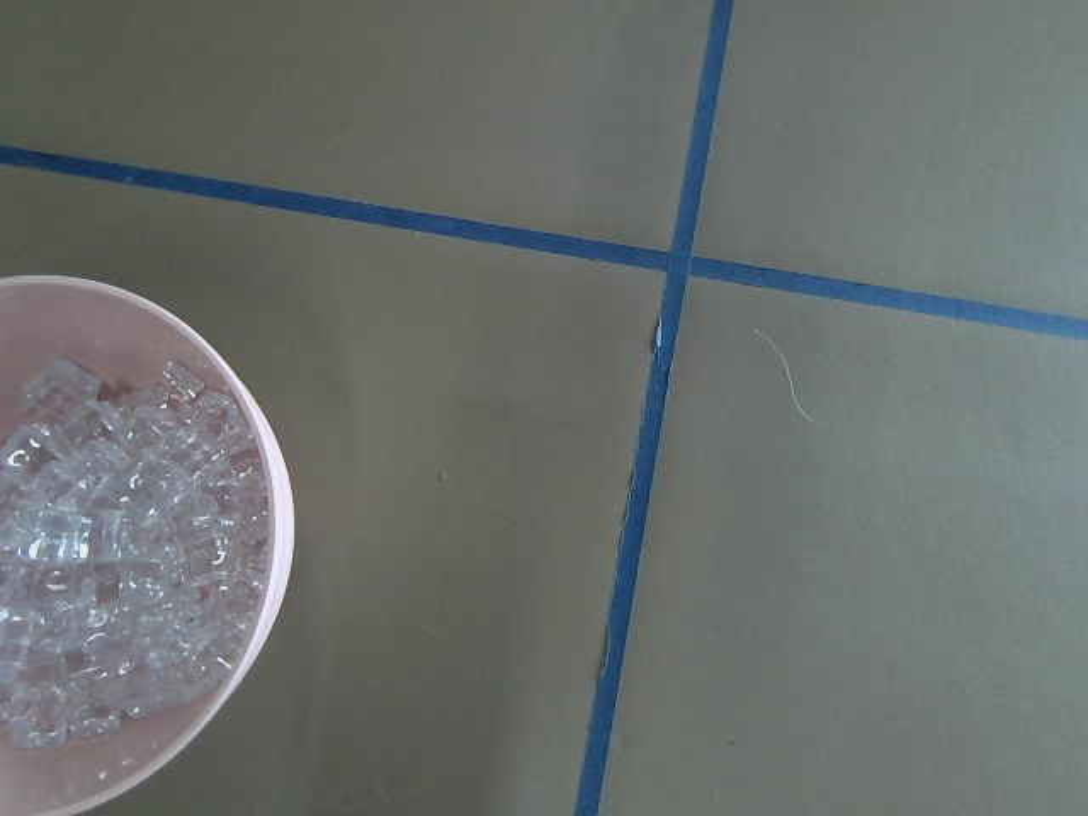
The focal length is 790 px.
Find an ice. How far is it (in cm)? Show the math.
Position in the image: (133, 497)
Endpoints: (134, 391), (134, 716)
Size in pixels = 716 - 391 = 325 px
Physical size ≈ 14.2 cm
Depth = focal length * physical size / size in pixels = 790 * 14.2 / 325 = 34.5 cm
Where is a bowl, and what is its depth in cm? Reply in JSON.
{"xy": [104, 327], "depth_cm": 33.2}
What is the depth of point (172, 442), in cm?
34.7
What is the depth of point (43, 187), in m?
0.414
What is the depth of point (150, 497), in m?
0.341
